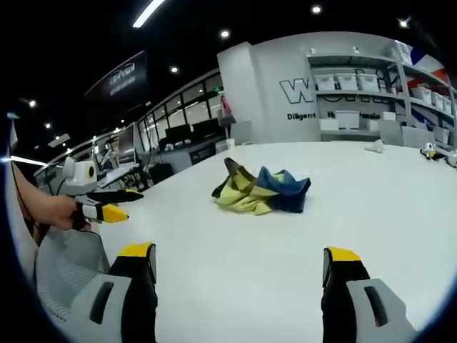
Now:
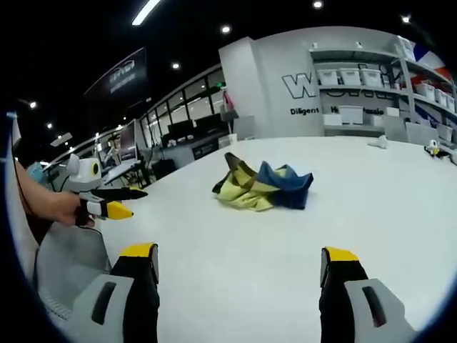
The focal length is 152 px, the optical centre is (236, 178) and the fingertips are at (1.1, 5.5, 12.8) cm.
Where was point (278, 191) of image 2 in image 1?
[277, 196]
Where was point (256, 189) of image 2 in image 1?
[255, 194]
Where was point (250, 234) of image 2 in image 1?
[250, 237]
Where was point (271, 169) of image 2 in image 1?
[270, 174]
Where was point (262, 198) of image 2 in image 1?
[261, 202]
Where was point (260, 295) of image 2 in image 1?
[261, 296]
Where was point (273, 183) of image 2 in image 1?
[272, 187]
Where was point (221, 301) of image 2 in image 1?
[222, 302]
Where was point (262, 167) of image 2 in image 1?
[261, 172]
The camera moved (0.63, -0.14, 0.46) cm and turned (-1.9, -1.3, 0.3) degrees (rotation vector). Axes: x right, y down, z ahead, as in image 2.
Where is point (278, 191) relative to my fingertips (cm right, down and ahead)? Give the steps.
In image 1: (277, 196)
Lens distortion: small
With the camera's turn undone = (277, 196) rotated by (1.9, 1.3, -0.3) degrees = (281, 191)
Parallax in x = 281 - 278 = 3 px, too small to triangulate
Depth by eye ≈ 32.7 cm
Right of the camera ≈ 9.4 cm
Down from the camera ≈ 2.9 cm
Offset = (right, down, depth) - fingertips = (9.4, 2.9, 32.7) - (1.1, 5.5, 12.8) = (8.3, -2.6, 19.9) cm
If I closed now, would that point be between the fingertips? no
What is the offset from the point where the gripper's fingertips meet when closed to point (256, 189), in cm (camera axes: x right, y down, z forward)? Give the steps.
In image 1: (255, 194)
Lens distortion: small
With the camera's turn undone = (255, 194) rotated by (1.9, 1.3, -0.3) degrees = (259, 189)
Parallax in x = 259 - 256 = 3 px, too small to triangulate
Depth by eye ≈ 34.5 cm
Right of the camera = (x - centre x) * depth / focal length = (256 - 236) * 34.5 / 152 = 4.5 cm
Down from the camera = (y - centre y) * depth / focal length = (189 - 178) * 34.5 / 152 = 2.5 cm
Offset = (right, down, depth) - fingertips = (4.5, 2.5, 34.5) - (1.1, 5.5, 12.8) = (3.4, -3.0, 21.7) cm
If I closed now, would that point be between the fingertips? no
